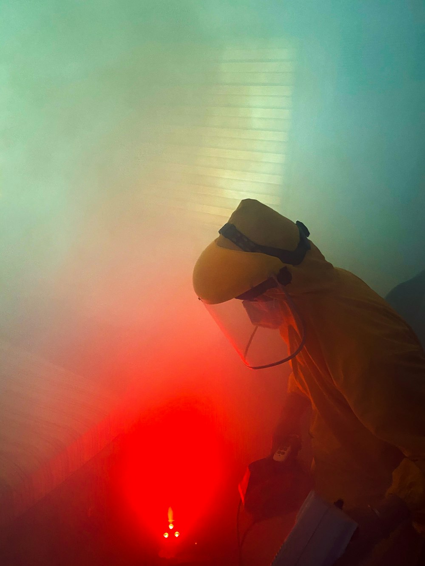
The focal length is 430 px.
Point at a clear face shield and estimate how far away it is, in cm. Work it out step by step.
Location: (262, 325)
Opposite edges: (203, 302), (299, 350)
Apparent span = sqrt((299 - 203)**2 + (350 - 302)**2) = 107 px
Real span ~ 27.0 cm
Distance from the camera = focal length * real span / apparent span = 430 * 27.0 / 107 = 108.5 cm
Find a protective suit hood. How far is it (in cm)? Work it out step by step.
Location: (256, 266)
Opposite edges: (195, 264), (319, 252)
Apparent span = sqrt((319 - 195)**2 + (264 - 252)**2) = 125 px
Real span ~ 26.9 cm
Distance from the camera = focal length * real span / apparent span = 430 * 26.9 / 125 = 92.5 cm
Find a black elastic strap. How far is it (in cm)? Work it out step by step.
Location: (268, 249)
Opposite edges: (218, 232), (307, 249)
Apparent span = sqrt((307 - 218)**2 + (249 - 232)**2) = 91 px
Real span ~ 19.8 cm
Distance from the camera = focal length * real span / apparent span = 430 * 19.8 / 91 = 93.6 cm
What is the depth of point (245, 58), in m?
1.148
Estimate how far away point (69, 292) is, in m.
1.547
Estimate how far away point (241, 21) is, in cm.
111.6
